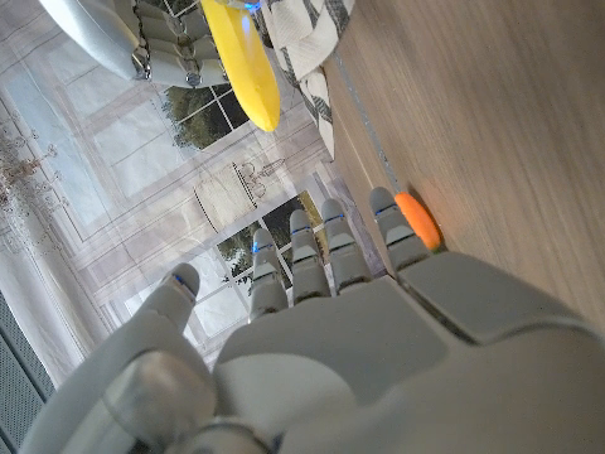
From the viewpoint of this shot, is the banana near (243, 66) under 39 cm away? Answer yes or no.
yes
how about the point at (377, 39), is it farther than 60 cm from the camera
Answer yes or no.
no
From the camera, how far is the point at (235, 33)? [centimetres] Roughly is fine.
Maybe 21 cm.
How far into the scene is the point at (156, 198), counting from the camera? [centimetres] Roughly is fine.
Its depth is about 61 cm.
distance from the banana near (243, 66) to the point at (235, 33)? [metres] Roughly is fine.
About 0.03 m apart.
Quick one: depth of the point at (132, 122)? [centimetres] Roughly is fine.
60 cm from the camera.
